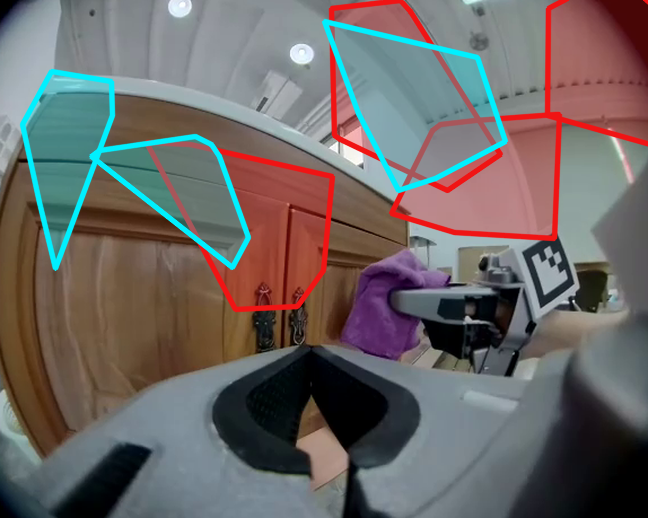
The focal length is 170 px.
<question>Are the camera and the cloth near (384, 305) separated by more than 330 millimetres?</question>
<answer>No.</answer>
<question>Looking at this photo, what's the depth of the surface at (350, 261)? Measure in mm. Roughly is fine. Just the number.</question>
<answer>225</answer>
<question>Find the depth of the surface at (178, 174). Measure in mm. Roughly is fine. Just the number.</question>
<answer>98</answer>
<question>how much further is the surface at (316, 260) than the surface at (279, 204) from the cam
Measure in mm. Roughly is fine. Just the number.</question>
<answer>29</answer>
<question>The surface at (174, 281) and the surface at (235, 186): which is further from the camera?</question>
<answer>surface at (235, 186)</answer>
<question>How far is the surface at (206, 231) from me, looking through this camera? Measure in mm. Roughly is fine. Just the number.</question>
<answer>114</answer>
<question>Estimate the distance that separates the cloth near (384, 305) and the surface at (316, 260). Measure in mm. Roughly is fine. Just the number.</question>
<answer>90</answer>
